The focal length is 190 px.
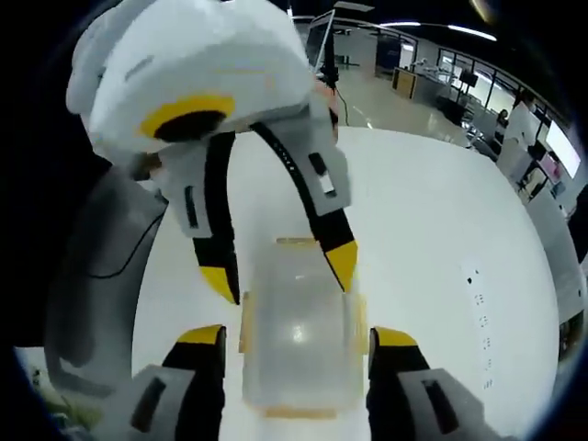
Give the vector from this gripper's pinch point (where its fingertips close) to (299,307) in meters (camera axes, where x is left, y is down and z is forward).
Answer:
(0.006, 0.039, 0.115)

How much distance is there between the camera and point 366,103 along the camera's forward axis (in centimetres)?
262.9

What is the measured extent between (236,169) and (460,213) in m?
0.526

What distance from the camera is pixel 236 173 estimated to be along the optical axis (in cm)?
40.2

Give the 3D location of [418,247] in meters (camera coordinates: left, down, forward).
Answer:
(-0.209, 0.020, 0.279)

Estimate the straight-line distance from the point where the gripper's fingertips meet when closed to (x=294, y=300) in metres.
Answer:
0.125

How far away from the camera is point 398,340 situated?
0.263 feet

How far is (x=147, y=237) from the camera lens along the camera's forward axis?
31.7cm

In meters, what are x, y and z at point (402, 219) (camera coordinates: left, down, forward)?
(-0.197, -0.030, 0.313)

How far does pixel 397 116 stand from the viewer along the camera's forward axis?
237.0cm

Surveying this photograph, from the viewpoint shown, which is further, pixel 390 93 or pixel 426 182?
pixel 390 93

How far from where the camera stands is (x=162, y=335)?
0.706 feet

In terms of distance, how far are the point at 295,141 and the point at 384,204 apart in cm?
30.0

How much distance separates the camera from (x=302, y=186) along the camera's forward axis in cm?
9.9

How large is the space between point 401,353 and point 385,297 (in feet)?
0.627

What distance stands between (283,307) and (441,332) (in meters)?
0.242

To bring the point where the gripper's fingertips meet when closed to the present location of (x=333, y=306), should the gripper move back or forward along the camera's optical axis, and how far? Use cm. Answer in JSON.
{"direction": "forward", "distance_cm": 11.3}

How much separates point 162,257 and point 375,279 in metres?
0.359

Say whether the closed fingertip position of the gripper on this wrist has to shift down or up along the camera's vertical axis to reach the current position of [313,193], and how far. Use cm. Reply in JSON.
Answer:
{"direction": "up", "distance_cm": 7.7}

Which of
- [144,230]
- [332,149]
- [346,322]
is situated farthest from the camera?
[144,230]

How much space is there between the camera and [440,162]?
0.424 meters

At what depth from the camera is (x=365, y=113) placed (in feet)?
7.647

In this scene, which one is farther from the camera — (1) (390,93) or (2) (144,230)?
(1) (390,93)

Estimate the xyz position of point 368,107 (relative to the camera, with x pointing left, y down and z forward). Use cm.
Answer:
(-120.5, -208.2, 248.4)

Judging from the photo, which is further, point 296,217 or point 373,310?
point 296,217

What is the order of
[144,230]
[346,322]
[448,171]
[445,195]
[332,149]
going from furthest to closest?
[448,171] → [445,195] → [144,230] → [346,322] → [332,149]

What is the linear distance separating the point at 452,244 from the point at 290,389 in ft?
1.183
